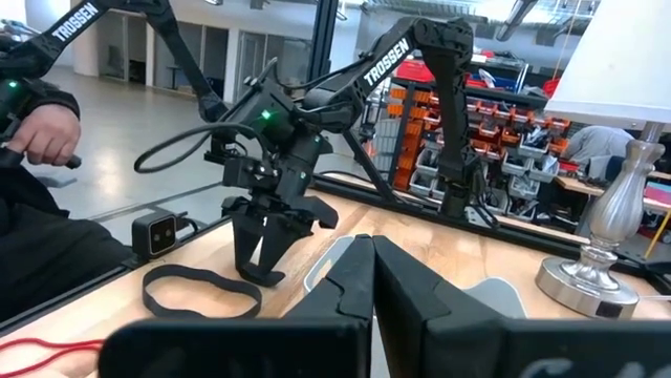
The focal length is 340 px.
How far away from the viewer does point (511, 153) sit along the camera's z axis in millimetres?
2067

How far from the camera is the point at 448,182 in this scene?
721 millimetres

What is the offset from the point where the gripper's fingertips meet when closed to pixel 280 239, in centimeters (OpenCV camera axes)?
(-7.7, 3.9, 29.3)

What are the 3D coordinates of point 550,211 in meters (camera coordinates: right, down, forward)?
(1.403, 0.131, 2.205)

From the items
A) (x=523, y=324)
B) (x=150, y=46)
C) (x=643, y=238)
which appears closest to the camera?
(x=523, y=324)

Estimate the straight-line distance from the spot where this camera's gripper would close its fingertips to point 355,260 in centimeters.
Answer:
2.6

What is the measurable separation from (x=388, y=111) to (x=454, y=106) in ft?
7.345

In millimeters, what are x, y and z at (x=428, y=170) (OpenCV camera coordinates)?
(603, -138, 2237)

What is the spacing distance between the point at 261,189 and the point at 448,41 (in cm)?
40.2

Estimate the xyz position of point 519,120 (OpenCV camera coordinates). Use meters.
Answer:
(1.096, -0.428, 2.020)

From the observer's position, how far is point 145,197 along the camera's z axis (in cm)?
255.6

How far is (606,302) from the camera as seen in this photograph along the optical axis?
0.459 metres

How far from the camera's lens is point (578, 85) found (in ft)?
1.409

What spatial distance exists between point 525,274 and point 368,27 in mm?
4875

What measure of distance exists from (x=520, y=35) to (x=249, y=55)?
373.3 centimetres

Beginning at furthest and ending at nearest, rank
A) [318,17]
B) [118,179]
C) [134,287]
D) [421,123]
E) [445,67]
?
[118,179], [421,123], [318,17], [445,67], [134,287]

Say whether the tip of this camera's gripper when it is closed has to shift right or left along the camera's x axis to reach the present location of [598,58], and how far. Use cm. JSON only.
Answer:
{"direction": "right", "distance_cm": 31.4}

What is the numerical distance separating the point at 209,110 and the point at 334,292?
2.776 feet

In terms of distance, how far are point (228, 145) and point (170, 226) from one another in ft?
1.575

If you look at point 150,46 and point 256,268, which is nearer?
point 256,268

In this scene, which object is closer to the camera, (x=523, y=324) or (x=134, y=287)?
(x=523, y=324)

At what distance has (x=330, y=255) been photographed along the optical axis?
36.5cm

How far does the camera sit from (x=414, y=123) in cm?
253.9

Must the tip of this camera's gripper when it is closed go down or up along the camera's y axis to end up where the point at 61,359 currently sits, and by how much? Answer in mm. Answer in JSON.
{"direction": "down", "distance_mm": 117}

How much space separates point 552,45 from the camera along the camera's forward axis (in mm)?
3934

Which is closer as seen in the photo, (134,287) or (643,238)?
(134,287)

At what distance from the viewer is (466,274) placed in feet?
1.741
